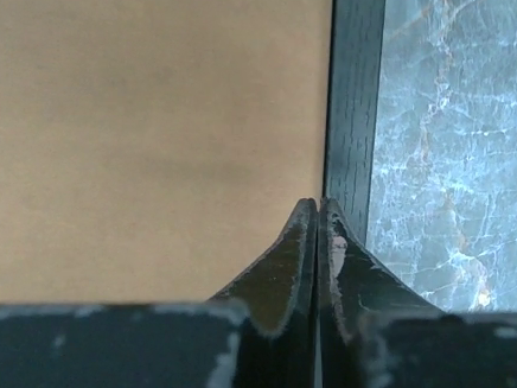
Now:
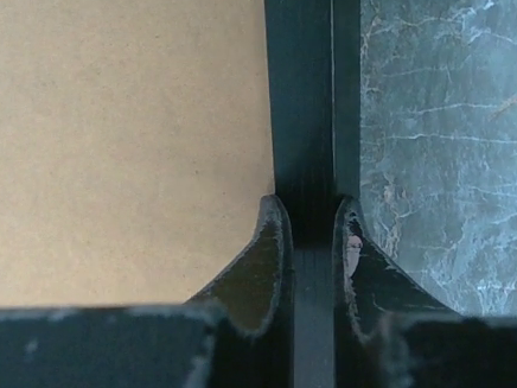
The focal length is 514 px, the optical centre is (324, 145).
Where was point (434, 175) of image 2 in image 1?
[350, 87]
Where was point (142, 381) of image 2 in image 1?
on the gripper
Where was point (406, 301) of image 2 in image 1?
on the gripper
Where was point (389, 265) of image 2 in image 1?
on the gripper
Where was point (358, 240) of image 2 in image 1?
on the gripper
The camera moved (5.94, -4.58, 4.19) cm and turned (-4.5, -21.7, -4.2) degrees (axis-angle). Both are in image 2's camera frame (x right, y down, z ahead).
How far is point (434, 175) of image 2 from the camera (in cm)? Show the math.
In image 1: (350, 87)
Lens distortion: small
Without the rotation = (350, 87) rotated by (4.5, 21.7, 4.2) degrees = (567, 47)
Parallax in x = 567 - 434 = 133 px
Pixels from centre = 567 - 324 = 243 px
Depth = (focal length * move right - pixels from centre * move ahead) / parallax = (514 * 5.94 - 243 * 4.19) / 133 = (3053.16 - 1018.17) / 133 = 2034.99 / 133 = 15.3 cm
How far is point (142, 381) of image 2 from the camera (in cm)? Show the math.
In image 1: it moves with the camera, so can't triangulate
Depth: about 3.1 cm
